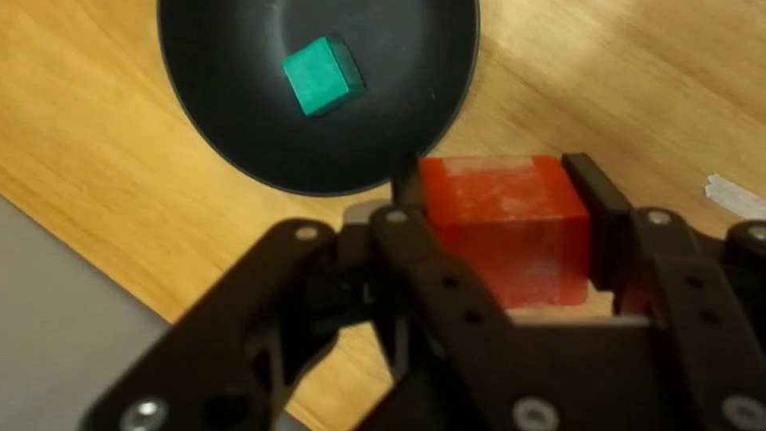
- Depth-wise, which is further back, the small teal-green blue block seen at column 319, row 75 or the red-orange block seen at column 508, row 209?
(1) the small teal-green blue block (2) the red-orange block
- 1
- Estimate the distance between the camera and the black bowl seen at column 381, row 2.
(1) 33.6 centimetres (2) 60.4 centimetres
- 1
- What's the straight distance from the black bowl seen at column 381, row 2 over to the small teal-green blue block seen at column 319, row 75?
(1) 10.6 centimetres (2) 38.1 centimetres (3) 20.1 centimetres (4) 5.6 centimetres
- 4
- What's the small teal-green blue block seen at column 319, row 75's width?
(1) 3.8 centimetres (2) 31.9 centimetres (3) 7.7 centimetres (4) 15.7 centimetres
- 1
